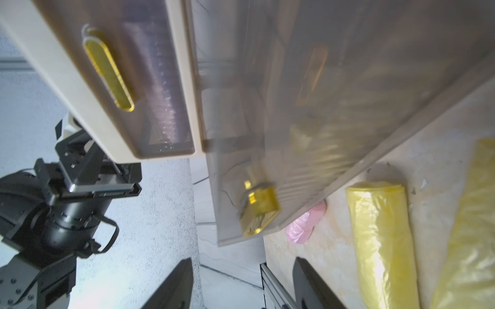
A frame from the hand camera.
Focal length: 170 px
Query: you're the gripper. is the top drawer at (x=107, y=71) less than 35 cm from your fingertips?
(1) No (2) Yes
Result: (2)
